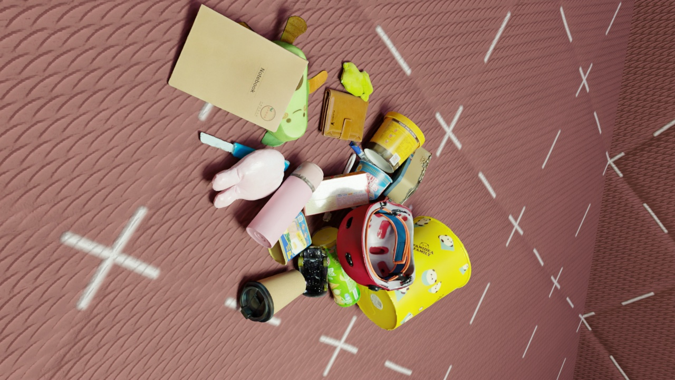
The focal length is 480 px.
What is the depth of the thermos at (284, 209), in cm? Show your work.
Opposite edges: (317, 165), (256, 241)
Physical size across the line of sight ≈ 20.5 cm
Size in pixels = √((317 - 256)² + (241 - 165)²) = 97 px
Depth = focal length · physical size / size in pixels = 480 · 20.5 / 97 = 101.4 cm
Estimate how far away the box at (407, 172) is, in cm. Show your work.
Opposite edges: (425, 149), (393, 201)
Physical size across the line of sight ≈ 15.7 cm
Size in pixels = √((425 - 393)² + (201 - 149)²) = 61 px
Depth = focal length · physical size / size in pixels = 480 · 15.7 / 61 = 123.5 cm
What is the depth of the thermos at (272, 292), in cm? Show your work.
Opposite edges: (239, 305), (306, 287)
Physical size across the line of sight ≈ 15.3 cm
Size in pixels = √((306 - 239)² + (305 - 287)²) = 69 px
Depth = focal length · physical size / size in pixels = 480 · 15.3 / 69 = 106.4 cm
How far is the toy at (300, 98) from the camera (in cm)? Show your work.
Opposite edges: (296, 15), (279, 146)
Physical size across the line of sight ≈ 25.5 cm
Size in pixels = √((296 - 279)² + (146 - 15)²) = 132 px
Depth = focal length · physical size / size in pixels = 480 · 25.5 / 132 = 92.7 cm
